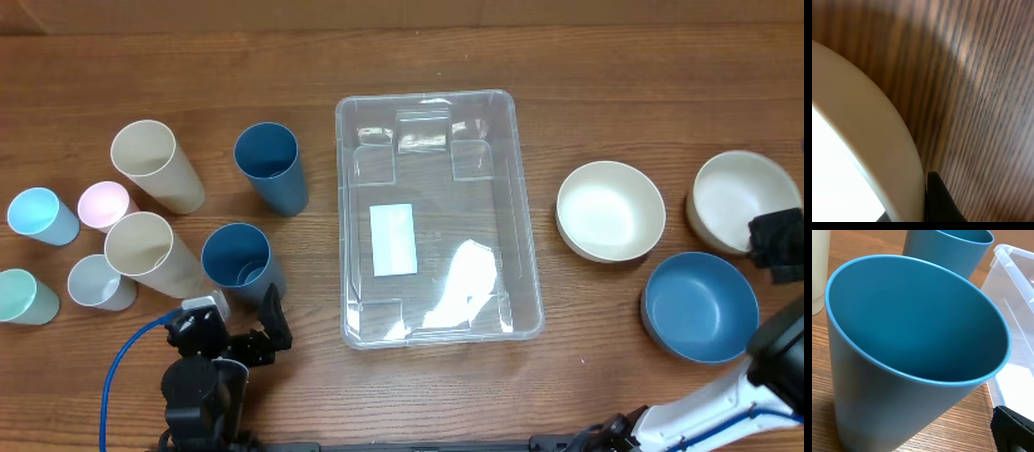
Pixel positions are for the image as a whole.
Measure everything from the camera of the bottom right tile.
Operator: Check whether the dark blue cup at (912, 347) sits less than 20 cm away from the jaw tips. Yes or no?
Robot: Yes.
